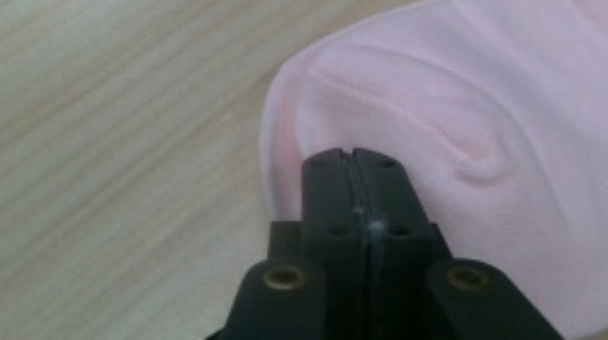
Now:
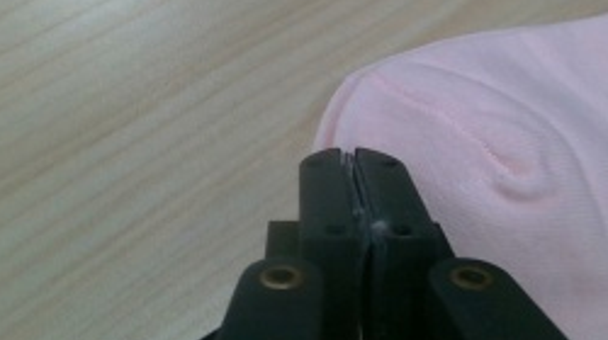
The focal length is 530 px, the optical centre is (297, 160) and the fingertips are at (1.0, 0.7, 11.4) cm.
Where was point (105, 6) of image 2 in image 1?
out of view
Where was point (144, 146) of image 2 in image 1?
[116, 107]
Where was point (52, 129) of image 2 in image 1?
[26, 95]
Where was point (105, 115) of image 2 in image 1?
[76, 79]
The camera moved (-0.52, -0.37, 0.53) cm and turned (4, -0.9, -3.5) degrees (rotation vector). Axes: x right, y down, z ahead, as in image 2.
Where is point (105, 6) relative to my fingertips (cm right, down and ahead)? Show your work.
In image 1: out of view, so can't triangulate
Depth ≈ 14.9 cm
Right of the camera = (x - centre x) · depth / focal length = (105 - 297) · 14.9 / 530 = -5.4 cm
Down from the camera = (y - centre y) · depth / focal length = (6 - 160) · 14.9 / 530 = -4.3 cm
Offset = (right, down, depth) - fingertips = (-5.4, -4.3, 14.9) - (1.0, 0.7, 11.4) = (-6.4, -5.0, 3.5) cm
Is that point where the fingertips would close? no
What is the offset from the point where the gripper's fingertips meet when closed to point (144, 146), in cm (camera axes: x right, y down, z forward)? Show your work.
In image 1: (116, 107)
Lens distortion: small
Without the rotation = (116, 107) rotated by (-4, 0.9, 3.5) degrees = (129, 134)
Parallax in x = 129 - 144 = -15 px
Pixels from centre = 129 - 297 = -168 px
Depth = (focal length · move right - pixels from centre · move ahead) / parallax = (530 · (-0.52) - (-168) · 0.53) / (-15) = (-275.6 - (-89.04)) / (-15) = -186.56 / (-15) = 12.4 cm
Right of the camera = (x - centre x) · depth / focal length = (144 - 297) · 12.4 / 530 = -3.6 cm
Down from the camera = (y - centre y) · depth / focal length = (146 - 160) · 12.4 / 530 = -0.3 cm
Offset = (right, down, depth) - fingertips = (-3.6, -0.3, 12.4) - (1.0, 0.7, 11.4) = (-4.6, -1.0, 1.0) cm
Is that point where the fingertips would close? maybe
